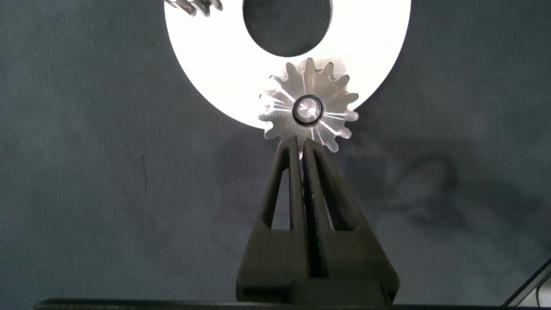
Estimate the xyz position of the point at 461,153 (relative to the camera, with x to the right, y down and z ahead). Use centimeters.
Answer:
(12.5, -0.1, 18.7)

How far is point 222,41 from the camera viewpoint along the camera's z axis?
16.0 centimetres

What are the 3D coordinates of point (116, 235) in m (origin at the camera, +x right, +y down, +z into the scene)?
(-0.113, 0.058, 0.198)

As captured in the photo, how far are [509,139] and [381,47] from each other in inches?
4.35

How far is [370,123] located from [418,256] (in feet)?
0.361

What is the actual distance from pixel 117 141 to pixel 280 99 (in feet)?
0.384

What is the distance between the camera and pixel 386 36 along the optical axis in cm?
16.1

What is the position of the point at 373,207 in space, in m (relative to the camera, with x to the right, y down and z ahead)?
(0.069, 0.037, 0.196)

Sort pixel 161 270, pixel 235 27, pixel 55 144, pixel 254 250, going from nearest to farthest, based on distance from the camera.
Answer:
1. pixel 254 250
2. pixel 235 27
3. pixel 55 144
4. pixel 161 270

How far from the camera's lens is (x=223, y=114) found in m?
0.177

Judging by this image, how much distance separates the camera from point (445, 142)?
185mm

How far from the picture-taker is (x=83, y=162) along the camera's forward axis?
18.4 centimetres

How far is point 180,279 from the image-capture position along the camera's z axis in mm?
208

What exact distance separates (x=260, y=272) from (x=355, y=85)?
136mm

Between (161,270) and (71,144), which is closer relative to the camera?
(71,144)

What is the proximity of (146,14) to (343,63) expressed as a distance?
0.119 m

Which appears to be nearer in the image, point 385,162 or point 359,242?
point 359,242

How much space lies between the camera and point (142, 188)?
0.189 metres

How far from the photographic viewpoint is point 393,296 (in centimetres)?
6.3

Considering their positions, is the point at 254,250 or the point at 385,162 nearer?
the point at 254,250

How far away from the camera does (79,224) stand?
0.642ft

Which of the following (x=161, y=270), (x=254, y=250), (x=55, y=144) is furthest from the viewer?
(x=161, y=270)

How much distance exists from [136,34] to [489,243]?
0.923 ft
